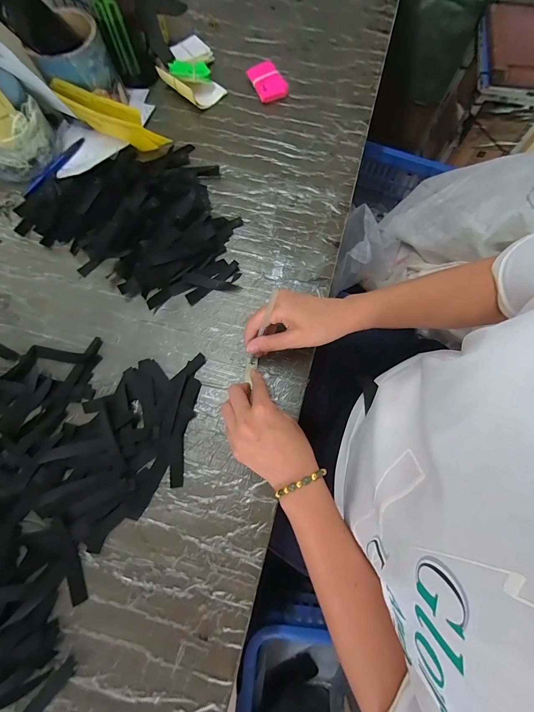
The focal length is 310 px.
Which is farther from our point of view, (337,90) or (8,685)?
(337,90)

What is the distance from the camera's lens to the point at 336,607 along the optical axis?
289 millimetres

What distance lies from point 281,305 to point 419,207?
20.56 inches

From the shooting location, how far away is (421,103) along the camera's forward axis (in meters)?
1.203

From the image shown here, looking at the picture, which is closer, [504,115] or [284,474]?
[284,474]

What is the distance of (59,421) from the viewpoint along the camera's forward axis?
0.388m

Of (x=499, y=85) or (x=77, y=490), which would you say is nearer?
(x=77, y=490)

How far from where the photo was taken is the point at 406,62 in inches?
43.28

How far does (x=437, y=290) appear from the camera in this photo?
0.345m

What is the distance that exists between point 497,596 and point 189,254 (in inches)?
17.60

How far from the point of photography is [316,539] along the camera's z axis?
0.998 ft

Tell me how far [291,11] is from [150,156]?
42.7 centimetres

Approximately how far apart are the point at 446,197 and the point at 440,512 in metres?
0.675

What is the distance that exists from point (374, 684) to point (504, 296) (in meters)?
0.386

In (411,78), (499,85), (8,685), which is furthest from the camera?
(411,78)

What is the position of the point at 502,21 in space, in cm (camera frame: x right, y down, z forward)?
(71.3, -101.2, 93.7)

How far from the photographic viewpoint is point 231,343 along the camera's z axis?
42.0 centimetres

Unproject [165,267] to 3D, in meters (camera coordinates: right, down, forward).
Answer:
(-0.140, -0.122, 0.429)

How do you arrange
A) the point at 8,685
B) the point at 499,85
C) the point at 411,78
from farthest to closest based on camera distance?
the point at 411,78 > the point at 499,85 > the point at 8,685

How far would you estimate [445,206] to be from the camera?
2.068ft

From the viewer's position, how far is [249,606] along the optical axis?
0.336 metres

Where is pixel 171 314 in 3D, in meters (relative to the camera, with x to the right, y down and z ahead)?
(-0.133, -0.059, 0.434)

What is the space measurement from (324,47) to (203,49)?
22.0cm
